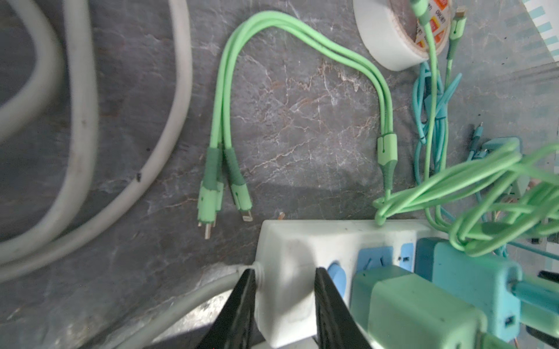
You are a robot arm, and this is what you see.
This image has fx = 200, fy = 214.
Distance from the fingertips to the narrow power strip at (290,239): 2.0 cm.
